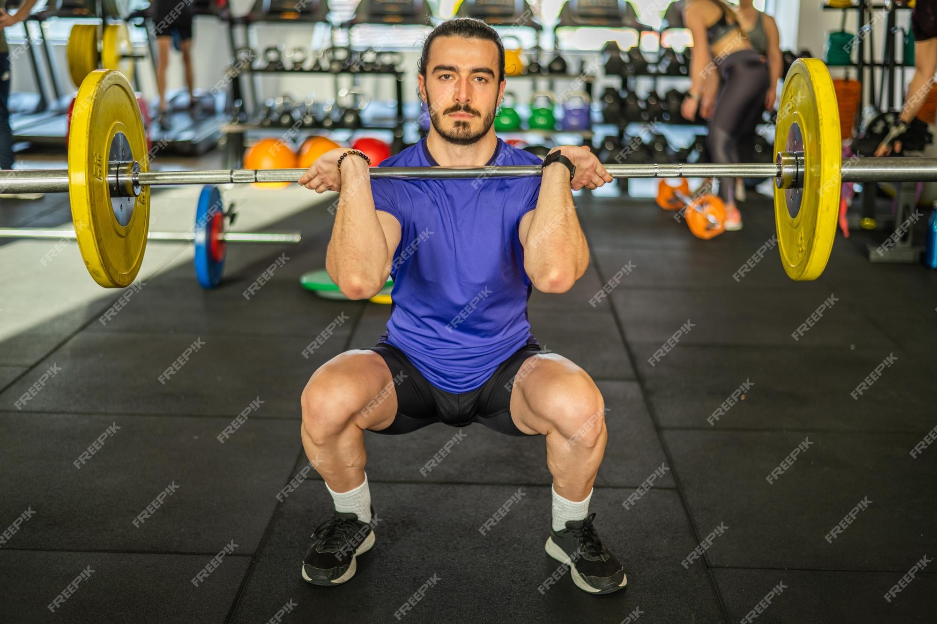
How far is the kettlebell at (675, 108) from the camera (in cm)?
538.7
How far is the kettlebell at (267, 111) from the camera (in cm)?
548.0
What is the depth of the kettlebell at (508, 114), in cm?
529.7
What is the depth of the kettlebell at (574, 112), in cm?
530.9
